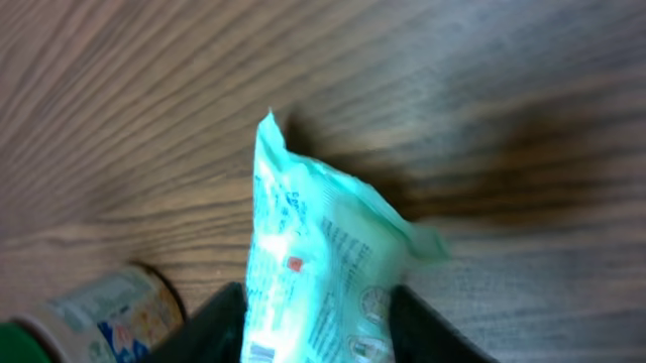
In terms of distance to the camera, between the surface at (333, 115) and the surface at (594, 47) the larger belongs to the surface at (333, 115).
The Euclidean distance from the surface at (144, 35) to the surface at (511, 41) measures 15.8 centimeters.
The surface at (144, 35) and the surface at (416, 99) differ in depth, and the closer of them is the surface at (416, 99).
